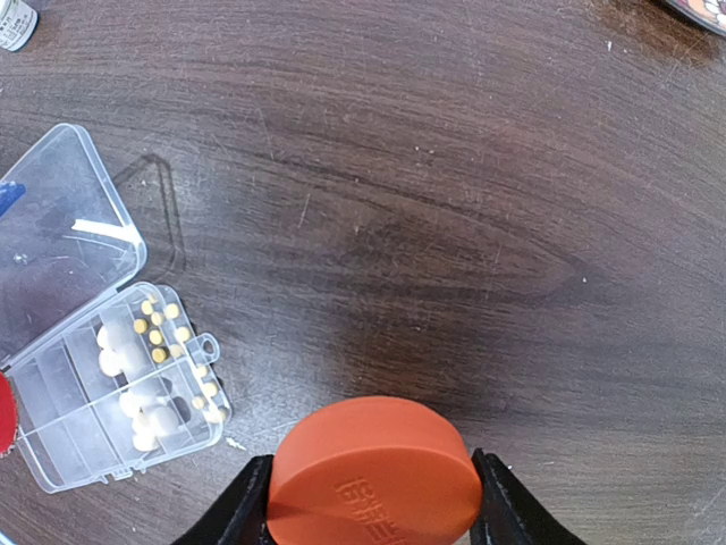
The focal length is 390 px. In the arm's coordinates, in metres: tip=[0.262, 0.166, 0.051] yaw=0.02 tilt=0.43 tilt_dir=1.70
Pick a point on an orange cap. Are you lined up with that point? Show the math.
Orange cap: at (374, 470)
Spot straight below the gripper: (374, 476)
Error right in the image ≈ 0.001 m
Error up in the image ≈ 0.014 m
Image right, in the arm's axes = (cos(yaw), sin(yaw)) = (cos(0.02), sin(0.02)) = (1.000, 0.020)
Image up, in the arm's axes = (-sin(yaw), cos(yaw)) = (-0.020, 1.000)
Move = error right × image right + error up × image up = 0.001 × (1.000, 0.020) + 0.014 × (-0.020, 1.000) = (0.001, 0.014) m
New position = tip + move = (0.262, 0.166) + (0.001, 0.014) = (0.263, 0.180) m
Distance to move = √(0.001² + 0.014²) = 0.014 m
Lined up (within 0.02 m)? 0.014 < 0.02, so yes
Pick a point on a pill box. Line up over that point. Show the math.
Pill box: at (74, 249)
Spot straight below the gripper: (374, 476)
Error right in the image ≈ -0.133 m
Error up in the image ≈ 0.067 m
Image right, in the arm's axes = (cos(yaw), sin(yaw)) = (cos(0.02), sin(0.02)) = (1.000, 0.020)
Image up, in the arm's axes = (-sin(yaw), cos(yaw)) = (-0.020, 1.000)
Move = error right × image right + error up × image up = -0.133 × (1.000, 0.020) + 0.067 × (-0.020, 1.000) = (-0.134, 0.064) m
New position = tip + move = (0.262, 0.166) + (-0.134, 0.064) = (0.128, 0.230) m
Distance to move = √((-0.134)² + 0.064²) = 0.148 m
Lined up before moving (within 0.02 m)? 0.148 ≥ 0.02, so no
